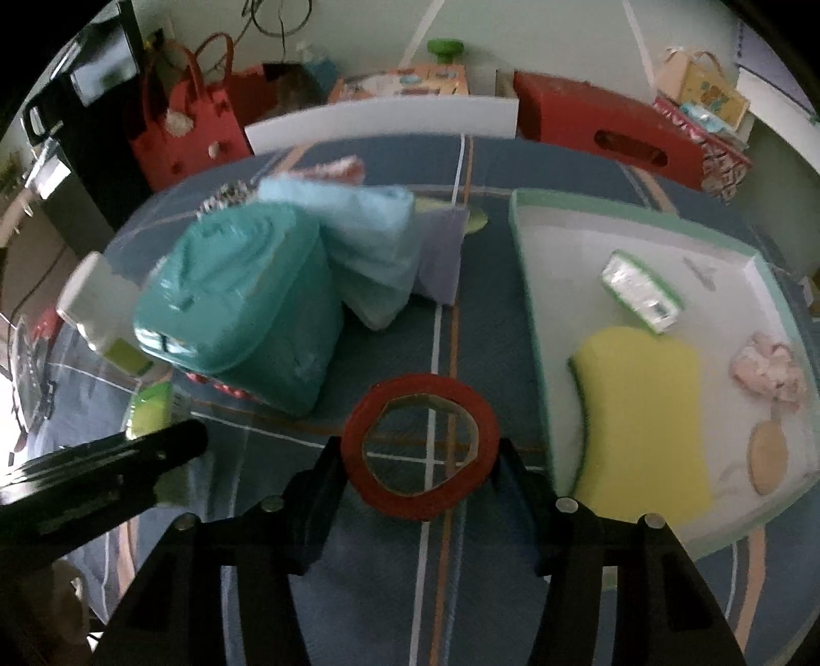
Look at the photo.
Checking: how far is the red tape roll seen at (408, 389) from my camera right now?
114 millimeters
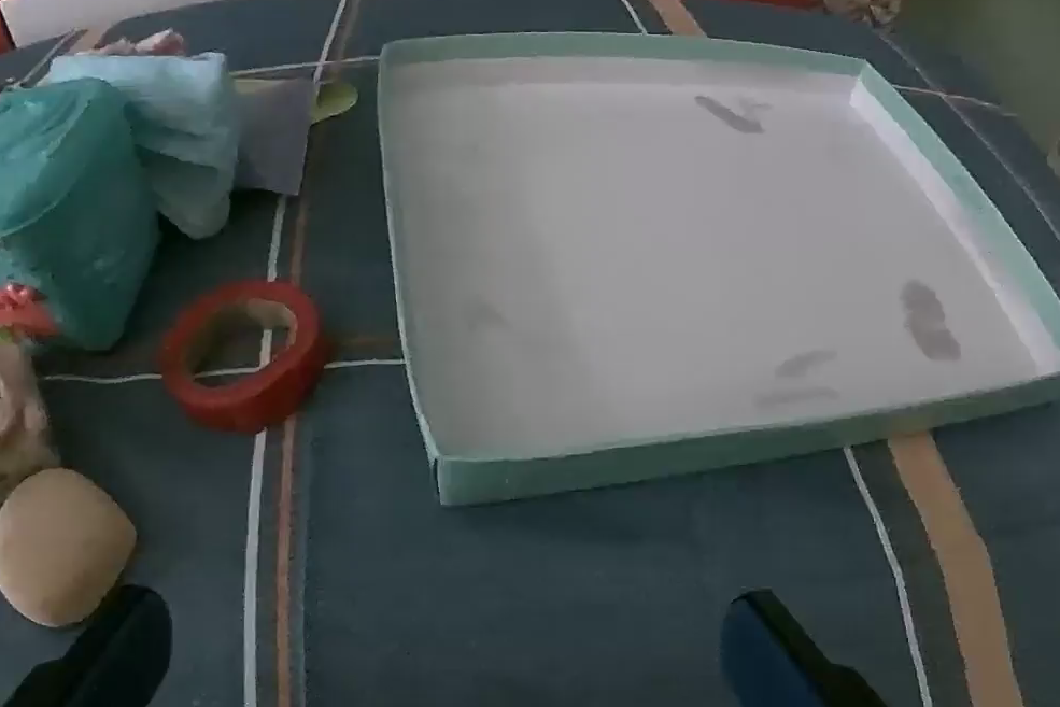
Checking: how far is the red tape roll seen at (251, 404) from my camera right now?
205 millimeters
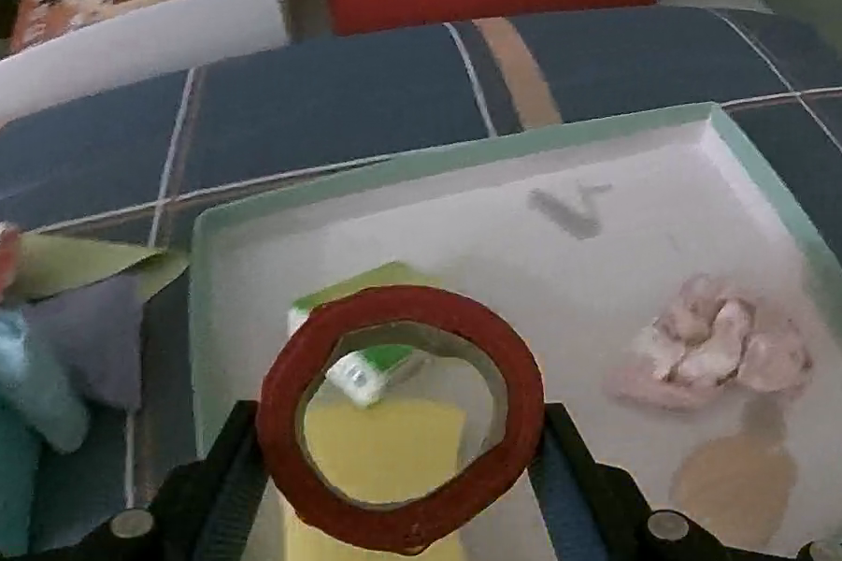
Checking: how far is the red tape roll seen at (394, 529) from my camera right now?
97 millimeters
